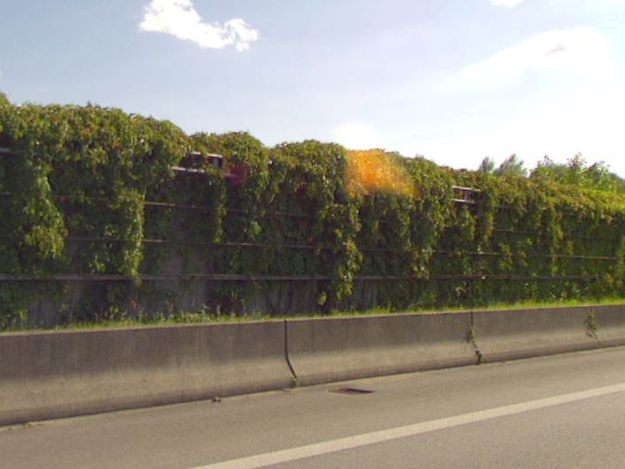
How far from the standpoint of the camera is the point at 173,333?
1023 cm

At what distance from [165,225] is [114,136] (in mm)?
1607

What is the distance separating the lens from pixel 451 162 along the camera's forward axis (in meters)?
19.2

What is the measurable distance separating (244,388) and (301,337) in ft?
4.84

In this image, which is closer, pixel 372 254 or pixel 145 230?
pixel 145 230

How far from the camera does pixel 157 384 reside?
32.3 feet

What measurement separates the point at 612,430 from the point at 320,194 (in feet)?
22.5

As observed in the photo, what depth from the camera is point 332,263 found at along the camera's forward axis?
616 inches

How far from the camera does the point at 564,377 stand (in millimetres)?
13523

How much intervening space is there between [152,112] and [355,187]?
4.41m

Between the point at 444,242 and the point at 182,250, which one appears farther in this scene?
the point at 444,242

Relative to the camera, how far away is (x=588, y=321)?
63.7ft

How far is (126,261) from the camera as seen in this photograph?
38.1 ft

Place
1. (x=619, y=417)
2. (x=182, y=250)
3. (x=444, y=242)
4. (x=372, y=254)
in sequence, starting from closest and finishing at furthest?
(x=619, y=417) < (x=182, y=250) < (x=372, y=254) < (x=444, y=242)

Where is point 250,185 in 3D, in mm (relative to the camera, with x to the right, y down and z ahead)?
(-970, -719, 13650)

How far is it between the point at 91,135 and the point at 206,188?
8.11 feet

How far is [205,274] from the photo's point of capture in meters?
13.1

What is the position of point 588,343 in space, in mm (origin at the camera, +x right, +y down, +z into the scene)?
(5347, 2105, 19092)

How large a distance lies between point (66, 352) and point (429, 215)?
10.3 m

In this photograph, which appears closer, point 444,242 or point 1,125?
point 1,125

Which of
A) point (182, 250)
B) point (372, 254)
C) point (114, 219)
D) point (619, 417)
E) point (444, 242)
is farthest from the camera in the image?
point (444, 242)

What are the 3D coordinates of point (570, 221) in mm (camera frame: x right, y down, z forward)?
(6079, -278, 23317)

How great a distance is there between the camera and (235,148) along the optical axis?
1359 cm
